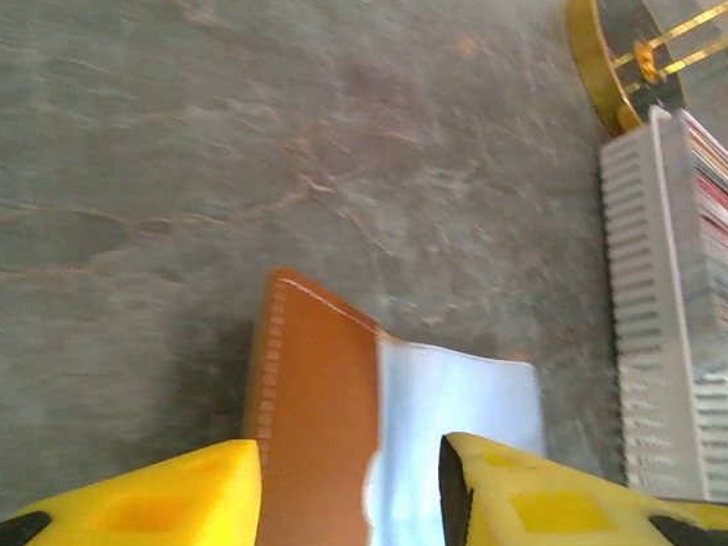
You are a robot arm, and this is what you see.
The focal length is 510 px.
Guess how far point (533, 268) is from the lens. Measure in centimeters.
It's about 27.0 cm away.
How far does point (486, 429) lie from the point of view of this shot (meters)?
0.207 m from the camera.
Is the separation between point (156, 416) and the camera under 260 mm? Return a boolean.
true
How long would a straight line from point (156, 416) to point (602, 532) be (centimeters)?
About 11.1 cm apart.
